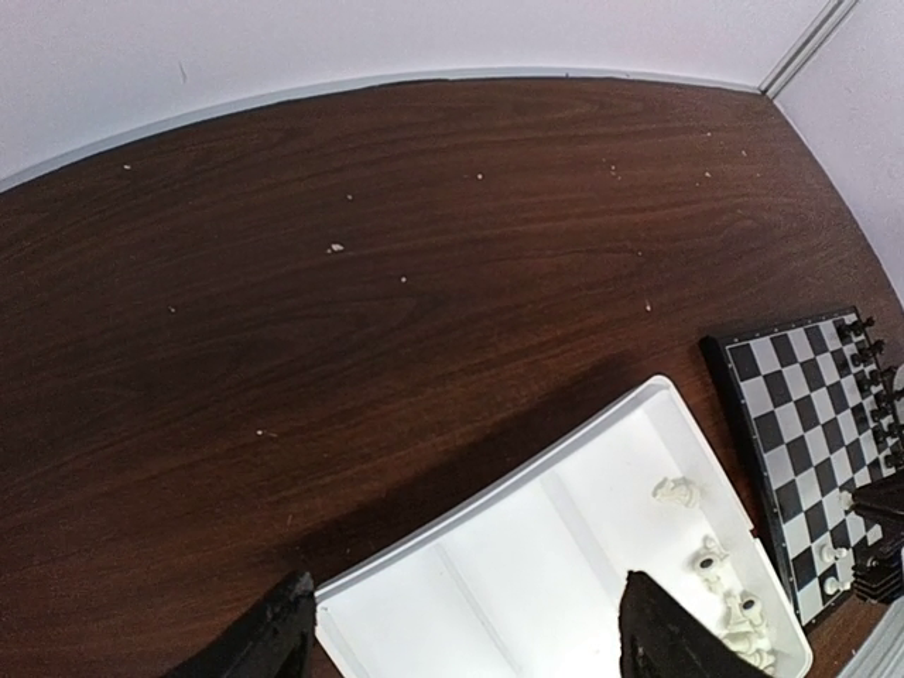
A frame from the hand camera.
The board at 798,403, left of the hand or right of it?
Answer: Right
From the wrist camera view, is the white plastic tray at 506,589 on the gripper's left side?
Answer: Nope
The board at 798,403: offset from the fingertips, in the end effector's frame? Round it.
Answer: Right: 30cm, down: 10cm and forward: 25cm
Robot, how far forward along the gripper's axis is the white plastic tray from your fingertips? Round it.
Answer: 12cm
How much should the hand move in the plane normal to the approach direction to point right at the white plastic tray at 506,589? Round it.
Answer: Right: 2cm and down: 16cm
